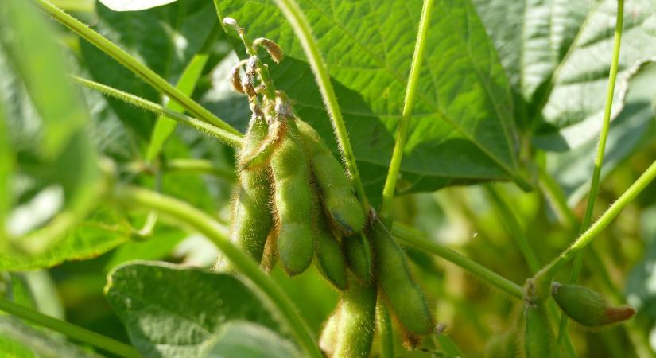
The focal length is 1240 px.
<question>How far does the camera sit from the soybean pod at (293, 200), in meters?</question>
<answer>0.350</answer>
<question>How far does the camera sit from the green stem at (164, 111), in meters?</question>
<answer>0.384</answer>
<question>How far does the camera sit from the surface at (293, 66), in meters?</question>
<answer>0.406</answer>
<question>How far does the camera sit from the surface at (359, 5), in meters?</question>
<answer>0.403</answer>
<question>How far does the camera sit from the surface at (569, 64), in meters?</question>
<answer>0.469</answer>
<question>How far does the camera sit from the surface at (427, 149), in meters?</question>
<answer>0.431</answer>
